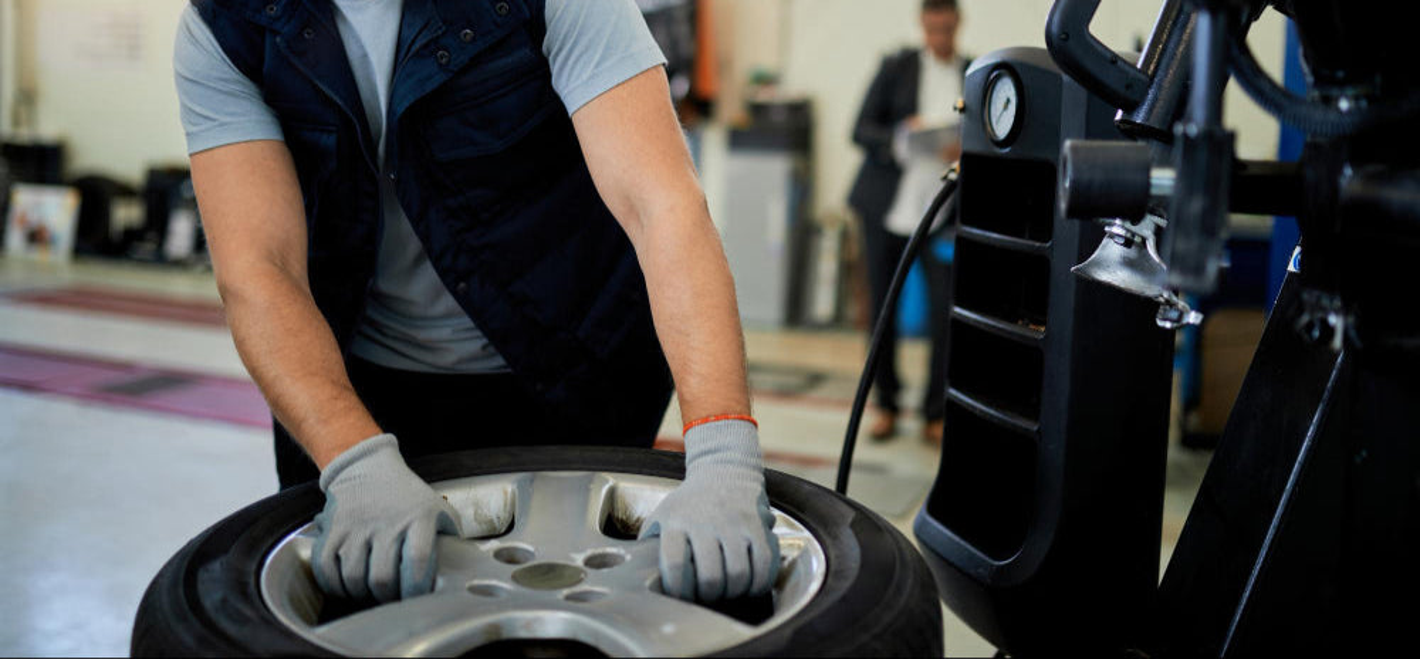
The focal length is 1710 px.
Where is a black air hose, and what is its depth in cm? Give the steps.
Pixel: (883, 323)
Edge pixels: (838, 490), (954, 169)
Size in the image = sqrt((954 - 838)^2 + (490 - 169)^2) = 341 px
Actual size ≈ 41.8 cm
Distance = focal length * actual size / size in the image = 1710 * 41.8 / 341 = 209.6 cm
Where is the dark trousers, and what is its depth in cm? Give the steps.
Pixel: (456, 416)
Edge pixels: (274, 428), (661, 416)
Size in the image = sqrt((661 - 274)^2 + (428 - 416)^2) = 387 px
Actual size ≈ 43.0 cm
Distance = focal length * actual size / size in the image = 1710 * 43.0 / 387 = 190.0 cm
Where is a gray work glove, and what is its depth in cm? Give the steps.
Pixel: (717, 519)
Edge pixels: (710, 601), (726, 421)
Size in the image = sqrt((726 - 710)^2 + (601 - 421)^2) = 181 px
Actual size ≈ 15.5 cm
Distance = focal length * actual size / size in the image = 1710 * 15.5 / 181 = 146.4 cm
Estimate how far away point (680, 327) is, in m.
1.643
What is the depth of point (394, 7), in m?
1.743
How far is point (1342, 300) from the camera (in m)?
1.366
